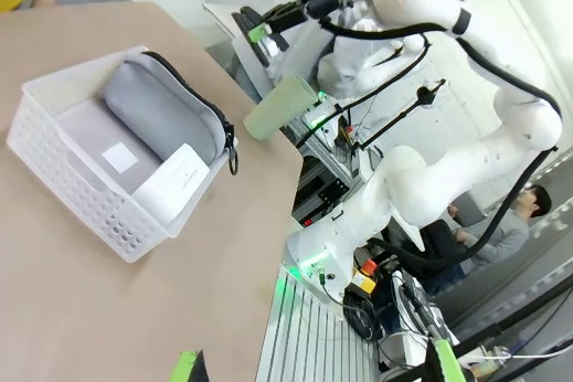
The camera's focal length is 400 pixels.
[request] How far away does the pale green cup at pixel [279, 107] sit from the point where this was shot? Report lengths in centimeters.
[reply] I'd estimate 85.4 cm.
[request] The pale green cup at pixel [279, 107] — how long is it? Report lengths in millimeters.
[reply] 179 mm end to end.
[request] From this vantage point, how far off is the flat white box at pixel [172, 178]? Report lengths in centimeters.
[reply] The depth is 40.1 cm.
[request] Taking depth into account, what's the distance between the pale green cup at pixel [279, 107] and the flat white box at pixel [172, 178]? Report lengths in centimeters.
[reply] Approximately 52.2 cm.
